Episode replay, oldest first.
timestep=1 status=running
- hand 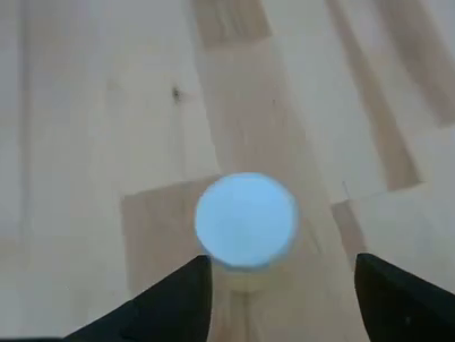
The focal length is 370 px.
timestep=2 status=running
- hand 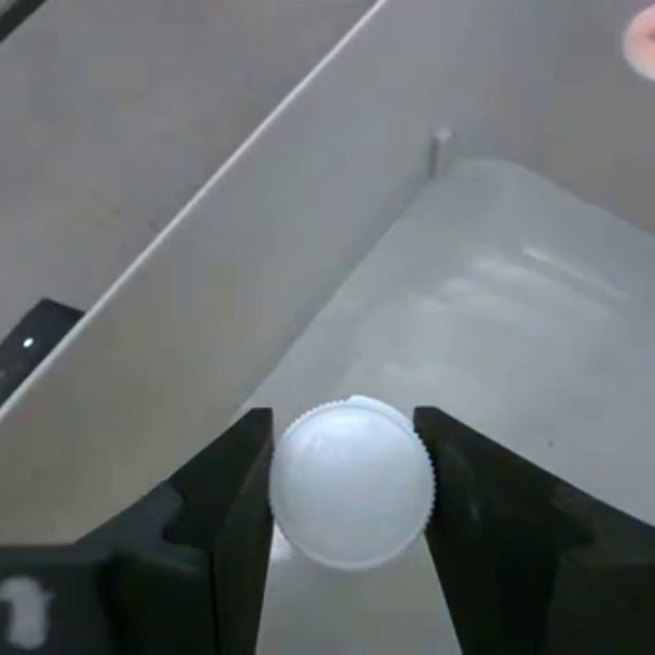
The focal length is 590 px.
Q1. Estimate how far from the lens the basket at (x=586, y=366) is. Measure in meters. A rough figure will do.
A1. 0.16

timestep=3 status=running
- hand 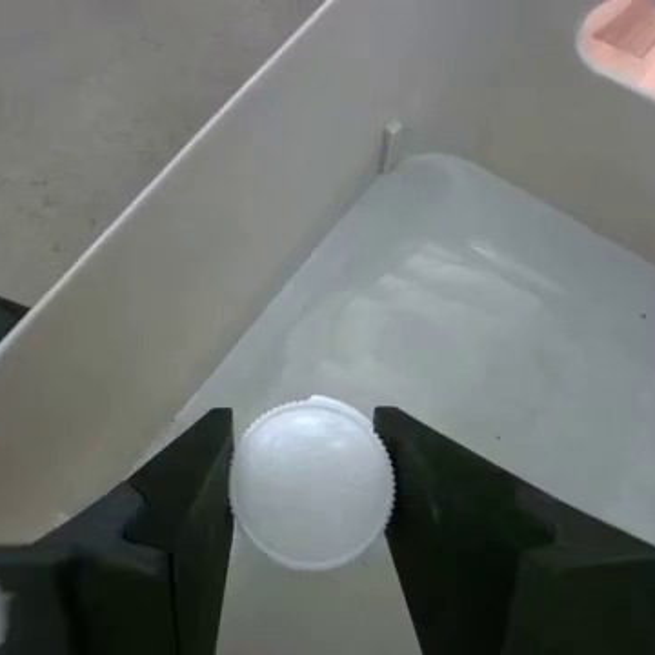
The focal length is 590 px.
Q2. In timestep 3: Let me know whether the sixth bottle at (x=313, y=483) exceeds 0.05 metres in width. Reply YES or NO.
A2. NO

